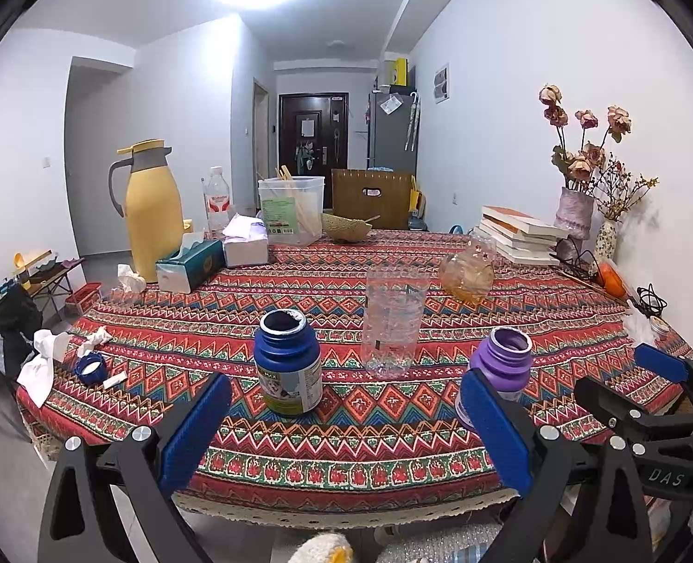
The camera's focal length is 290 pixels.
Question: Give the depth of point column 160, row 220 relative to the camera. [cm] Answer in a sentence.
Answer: Point column 160, row 220 lies at roughly 49.9 cm from the camera.

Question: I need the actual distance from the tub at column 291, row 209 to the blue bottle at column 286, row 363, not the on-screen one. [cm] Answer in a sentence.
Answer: The straight-line distance between the tub at column 291, row 209 and the blue bottle at column 286, row 363 is 55.4 cm.

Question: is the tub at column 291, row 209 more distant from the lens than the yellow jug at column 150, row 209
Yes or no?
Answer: yes

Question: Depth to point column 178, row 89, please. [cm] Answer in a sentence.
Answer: The camera's distance to point column 178, row 89 comes out to 194.5 cm.

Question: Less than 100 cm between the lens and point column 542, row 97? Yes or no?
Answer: yes

